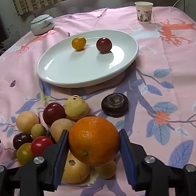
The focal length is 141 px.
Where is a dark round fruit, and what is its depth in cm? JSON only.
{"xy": [114, 105], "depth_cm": 21.9}
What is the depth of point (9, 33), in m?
1.454
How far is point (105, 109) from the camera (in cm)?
22.3
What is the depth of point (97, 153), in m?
0.102
